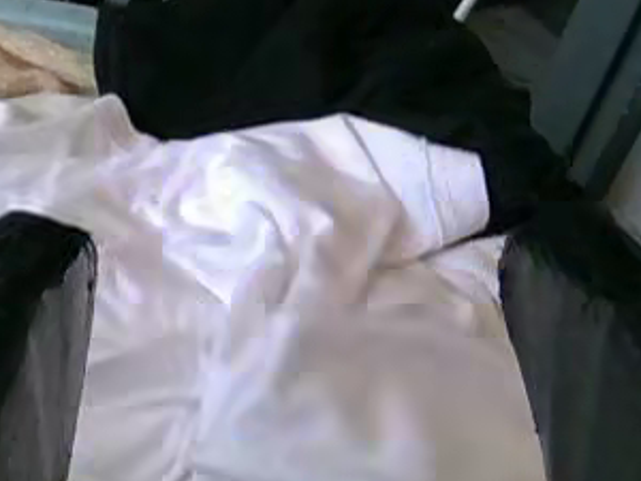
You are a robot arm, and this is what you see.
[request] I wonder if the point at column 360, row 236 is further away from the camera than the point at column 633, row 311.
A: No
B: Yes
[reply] B
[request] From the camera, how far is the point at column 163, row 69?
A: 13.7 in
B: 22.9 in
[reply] A
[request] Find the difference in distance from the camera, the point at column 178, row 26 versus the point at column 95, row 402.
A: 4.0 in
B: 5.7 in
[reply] B
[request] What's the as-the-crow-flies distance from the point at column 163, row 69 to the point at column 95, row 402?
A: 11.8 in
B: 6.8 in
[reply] B
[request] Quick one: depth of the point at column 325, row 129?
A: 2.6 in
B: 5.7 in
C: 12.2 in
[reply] C
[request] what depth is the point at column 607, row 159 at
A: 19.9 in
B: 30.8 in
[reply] B
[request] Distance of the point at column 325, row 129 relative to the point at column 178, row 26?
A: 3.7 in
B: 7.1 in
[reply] A
